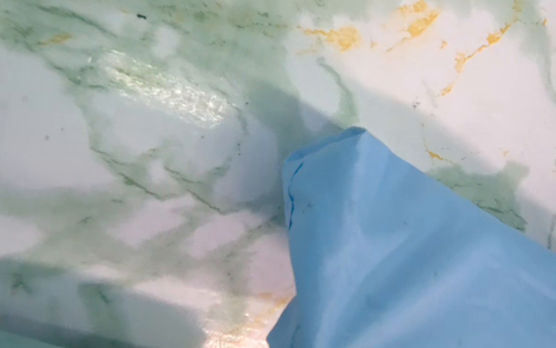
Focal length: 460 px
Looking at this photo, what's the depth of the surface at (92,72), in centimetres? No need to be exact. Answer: 12 centimetres.
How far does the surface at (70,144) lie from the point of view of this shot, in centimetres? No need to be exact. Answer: 13 centimetres.
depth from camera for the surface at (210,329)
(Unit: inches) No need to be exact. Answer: 6 inches.
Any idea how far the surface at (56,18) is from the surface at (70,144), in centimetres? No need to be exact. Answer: 3 centimetres.
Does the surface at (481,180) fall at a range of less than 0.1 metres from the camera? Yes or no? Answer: No.
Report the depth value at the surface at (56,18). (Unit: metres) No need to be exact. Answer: 0.12 metres.
